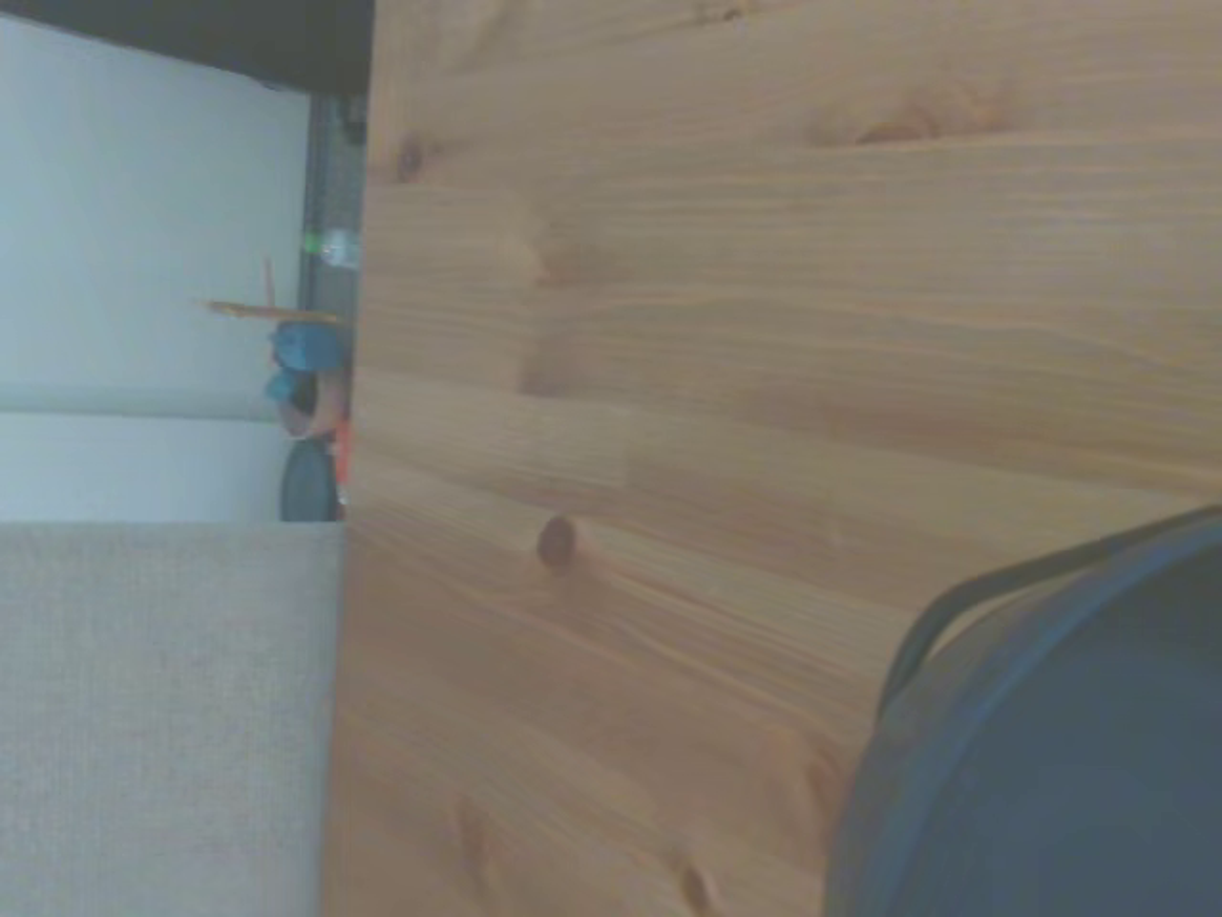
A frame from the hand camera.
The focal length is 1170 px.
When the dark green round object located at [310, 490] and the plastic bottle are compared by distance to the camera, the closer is the plastic bottle.
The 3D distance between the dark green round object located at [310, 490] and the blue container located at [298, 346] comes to 271 mm.
